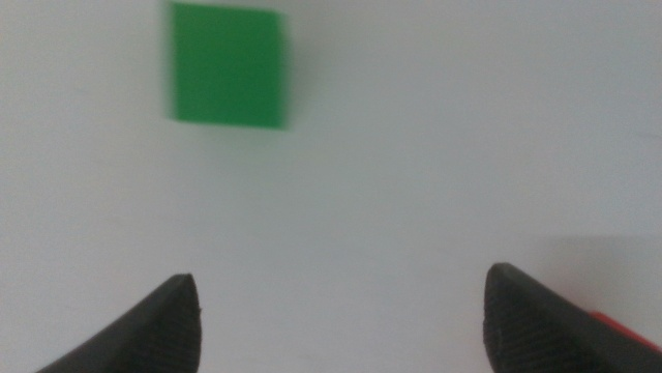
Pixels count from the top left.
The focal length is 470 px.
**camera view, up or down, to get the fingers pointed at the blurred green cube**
Up from the camera's view.

